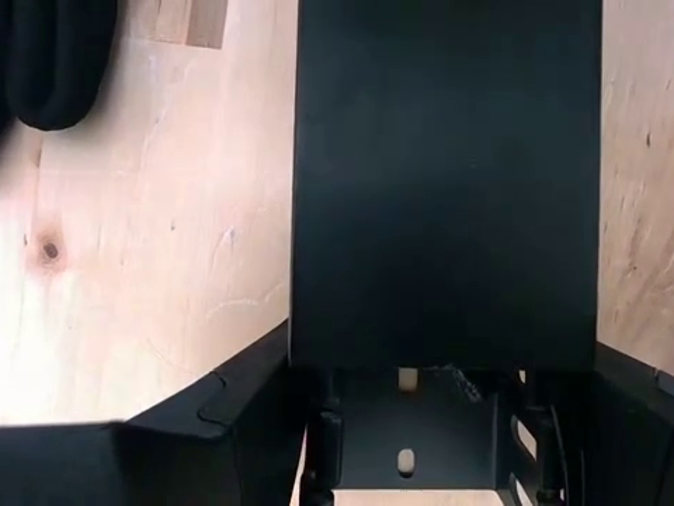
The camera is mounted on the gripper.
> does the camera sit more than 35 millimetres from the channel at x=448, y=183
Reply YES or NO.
YES
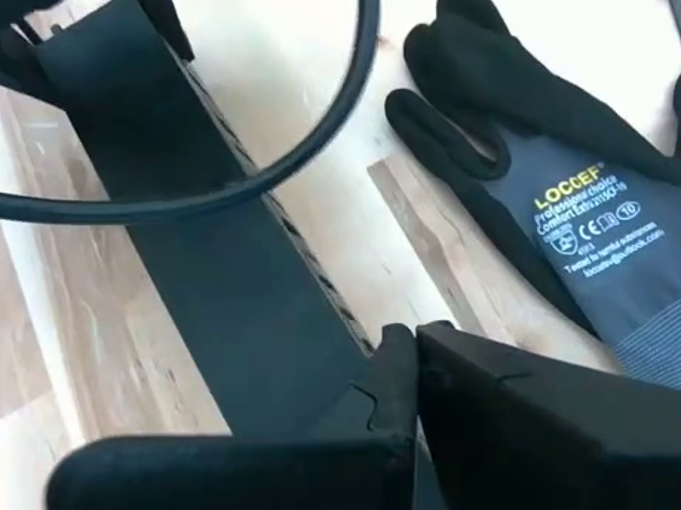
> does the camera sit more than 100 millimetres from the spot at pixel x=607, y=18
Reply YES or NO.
YES
